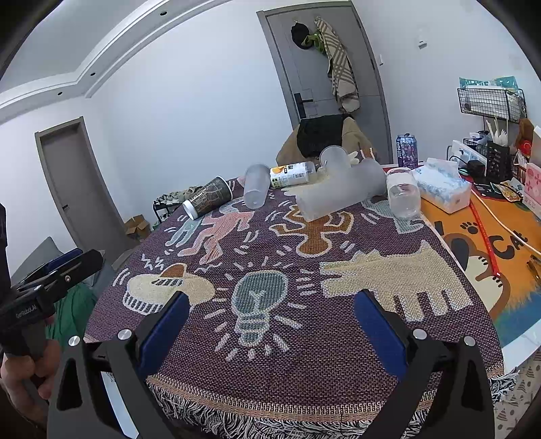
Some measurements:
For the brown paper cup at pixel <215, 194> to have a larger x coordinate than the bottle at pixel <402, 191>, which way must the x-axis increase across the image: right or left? left
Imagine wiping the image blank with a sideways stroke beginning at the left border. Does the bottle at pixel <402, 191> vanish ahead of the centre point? no
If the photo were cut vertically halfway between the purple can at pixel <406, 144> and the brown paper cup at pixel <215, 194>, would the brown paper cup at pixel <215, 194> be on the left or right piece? left
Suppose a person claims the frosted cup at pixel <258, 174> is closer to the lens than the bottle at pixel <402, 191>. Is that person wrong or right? wrong
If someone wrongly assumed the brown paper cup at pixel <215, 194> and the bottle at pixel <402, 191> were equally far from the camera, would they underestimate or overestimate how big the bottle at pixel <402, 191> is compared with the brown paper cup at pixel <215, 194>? overestimate
